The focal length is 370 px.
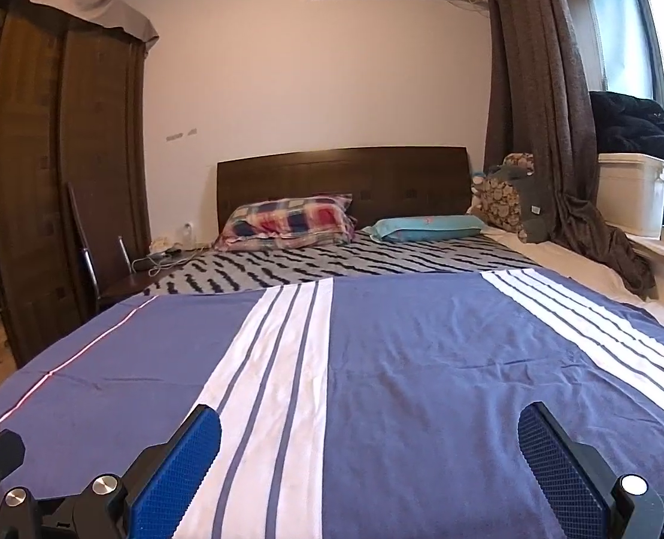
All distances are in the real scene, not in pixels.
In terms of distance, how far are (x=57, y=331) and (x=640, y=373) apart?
80.97 inches

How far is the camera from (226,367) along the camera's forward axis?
0.608 m

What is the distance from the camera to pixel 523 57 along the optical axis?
1.406 metres

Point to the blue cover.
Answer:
(427,368)

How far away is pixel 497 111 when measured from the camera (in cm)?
189.5

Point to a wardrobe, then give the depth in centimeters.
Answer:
(62,171), 141.2 centimeters

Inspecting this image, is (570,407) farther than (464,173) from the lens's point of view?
No

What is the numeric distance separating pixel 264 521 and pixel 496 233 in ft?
5.823

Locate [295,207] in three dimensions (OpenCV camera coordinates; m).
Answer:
(-0.182, -0.309, 1.807)

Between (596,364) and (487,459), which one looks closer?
(487,459)

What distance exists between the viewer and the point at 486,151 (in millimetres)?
2014

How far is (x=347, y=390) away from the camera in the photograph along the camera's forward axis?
499 mm

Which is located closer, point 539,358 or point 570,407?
point 570,407

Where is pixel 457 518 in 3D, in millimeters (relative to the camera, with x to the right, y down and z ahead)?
(108, 220, 259)

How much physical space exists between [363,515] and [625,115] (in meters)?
1.666

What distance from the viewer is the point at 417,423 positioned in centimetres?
39.8

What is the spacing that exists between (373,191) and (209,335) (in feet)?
4.940

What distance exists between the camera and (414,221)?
5.692 feet

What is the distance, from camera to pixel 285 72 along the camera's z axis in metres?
2.012
